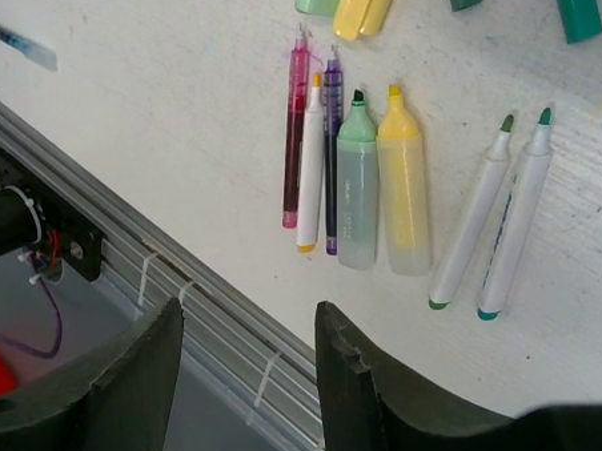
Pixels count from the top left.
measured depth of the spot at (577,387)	275 millimeters
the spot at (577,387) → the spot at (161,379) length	240 millimeters
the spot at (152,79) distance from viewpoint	375 millimeters
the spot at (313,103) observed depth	298 millimeters
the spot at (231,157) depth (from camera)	357 millimeters
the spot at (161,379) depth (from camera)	121 millimeters
